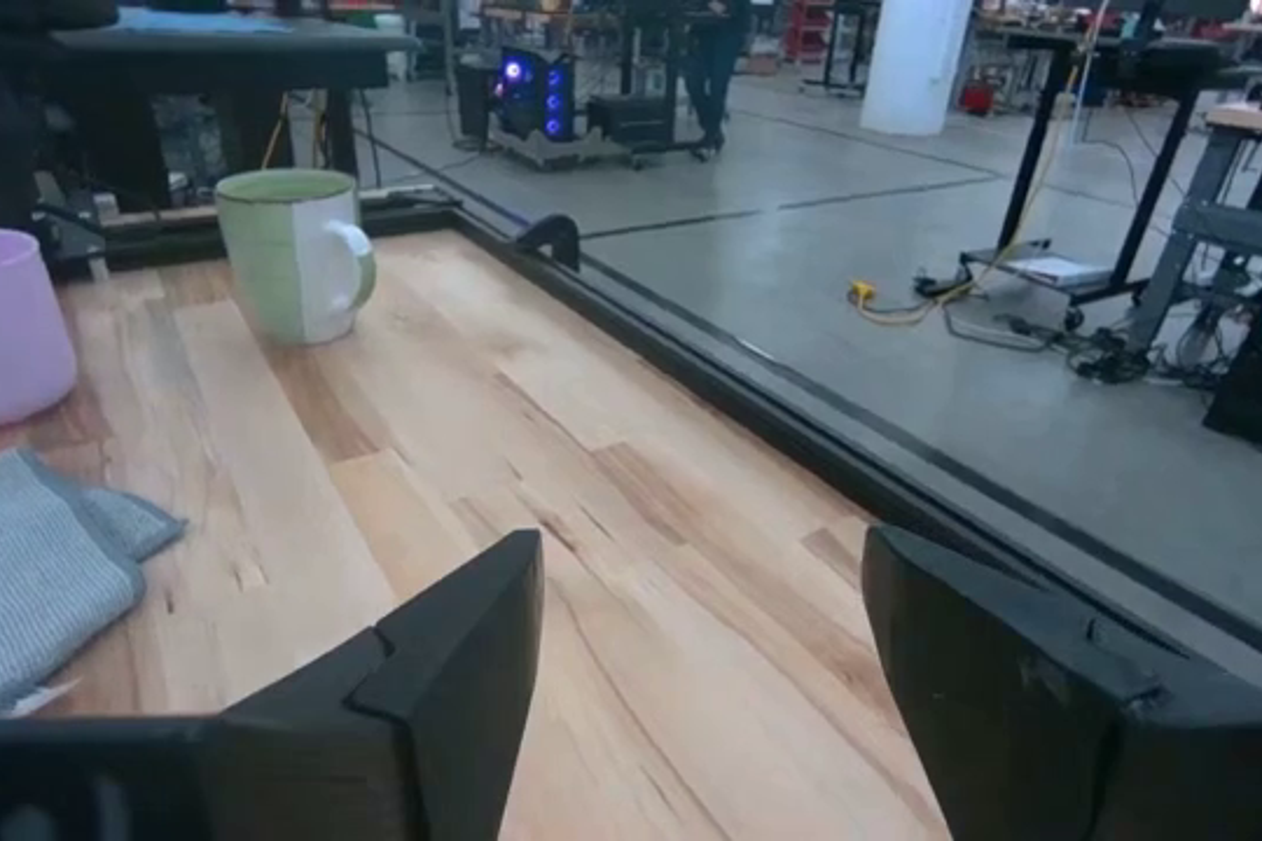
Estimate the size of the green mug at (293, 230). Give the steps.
True size ≈ 12.0 cm
Endpoints: (278, 168), (320, 341)
Size in pixels = √((320 - 278)² + (341 - 168)²) = 178 px
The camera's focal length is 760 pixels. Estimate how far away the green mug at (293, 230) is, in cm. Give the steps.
Depth = focal length · true size / size in pixels = 760 · 12.0 / 178 = 51.2 cm
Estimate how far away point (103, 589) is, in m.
0.30
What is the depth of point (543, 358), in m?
0.53
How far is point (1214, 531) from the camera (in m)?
1.83
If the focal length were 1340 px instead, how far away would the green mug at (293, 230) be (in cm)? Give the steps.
Depth = focal length · true size / size in pixels = 1340 · 12.0 / 178 = 90.3 cm
